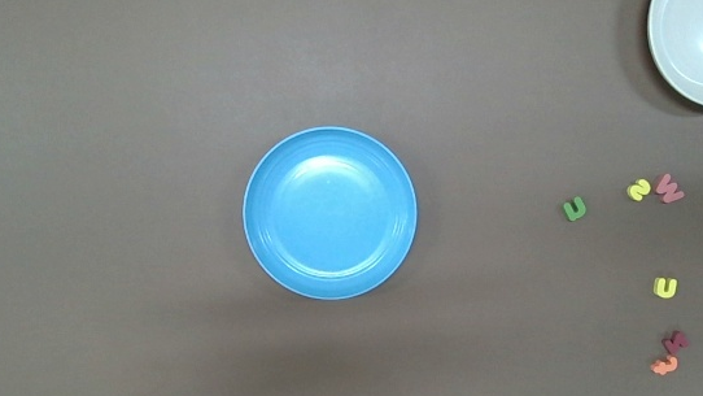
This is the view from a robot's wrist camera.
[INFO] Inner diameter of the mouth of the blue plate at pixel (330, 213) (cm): 18.5
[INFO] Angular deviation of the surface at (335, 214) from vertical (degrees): 90
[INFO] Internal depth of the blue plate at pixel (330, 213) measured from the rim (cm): 1.9
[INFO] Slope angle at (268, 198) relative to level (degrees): 22
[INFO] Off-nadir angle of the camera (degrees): 4
